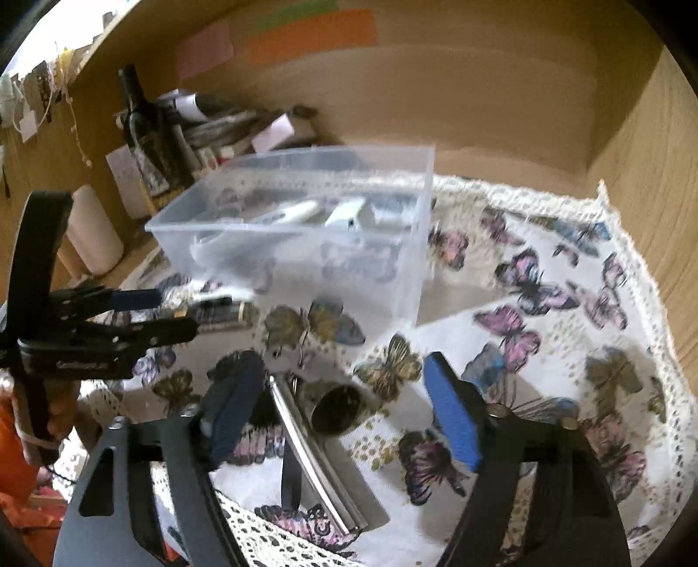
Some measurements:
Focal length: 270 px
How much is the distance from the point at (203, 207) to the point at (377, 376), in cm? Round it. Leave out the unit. 27
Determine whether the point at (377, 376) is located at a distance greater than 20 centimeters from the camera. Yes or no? no
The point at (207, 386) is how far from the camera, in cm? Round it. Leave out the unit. 17
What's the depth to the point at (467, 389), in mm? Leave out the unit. 80
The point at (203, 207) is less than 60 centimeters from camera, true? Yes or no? yes
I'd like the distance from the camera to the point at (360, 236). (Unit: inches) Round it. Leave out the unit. 6
